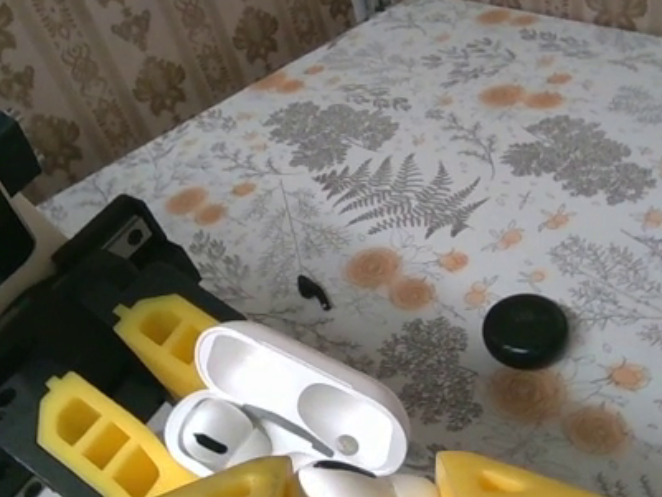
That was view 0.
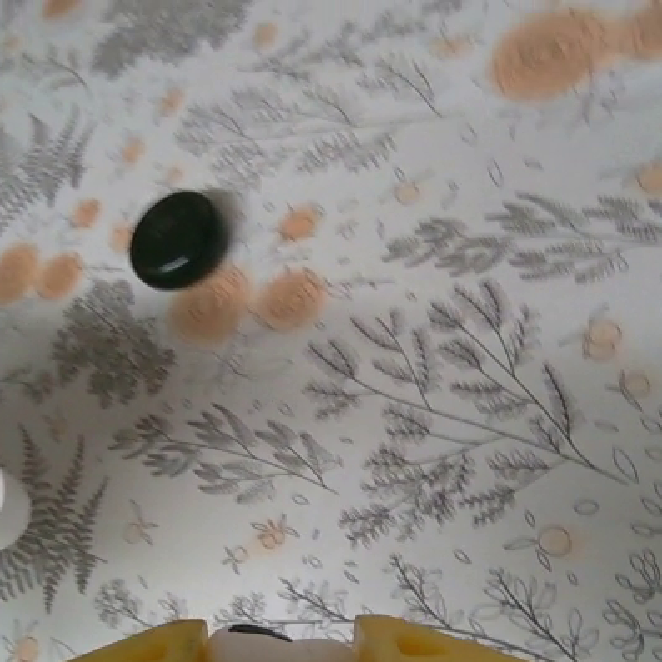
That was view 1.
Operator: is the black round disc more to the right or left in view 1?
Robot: left
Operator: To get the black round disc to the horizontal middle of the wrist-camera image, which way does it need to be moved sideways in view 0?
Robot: left
